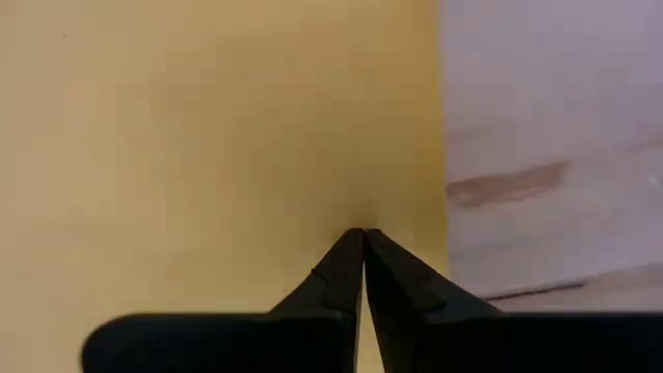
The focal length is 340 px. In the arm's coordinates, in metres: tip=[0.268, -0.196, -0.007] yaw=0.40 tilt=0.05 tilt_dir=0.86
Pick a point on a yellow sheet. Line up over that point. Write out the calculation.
Yellow sheet: at (222, 123)
Spot straight below the gripper: (364, 247)
Offset right in the image: about -0.043 m
Offset up in the image: about 0.040 m
Image right, in the arm's axes = (cos(yaw), sin(yaw)) = (cos(0.40), sin(0.40)) = (0.921, 0.389)
Image up, in the arm's axes = (-sin(yaw), cos(yaw)) = (-0.389, 0.921)
Move = offset right * image right + offset up * image up = -0.043 * (0.921, 0.389) + 0.040 * (-0.389, 0.921) = (-0.055, 0.020) m
Target = tip + move = (0.268, -0.196) + (-0.055, 0.020) = (0.213, -0.176) m
Distance to move = sqrt((-0.055)^2 + 0.020^2) = 0.059 m
Lined up to begin with (within 0.02 m)? 0.059 >= 0.02, so no
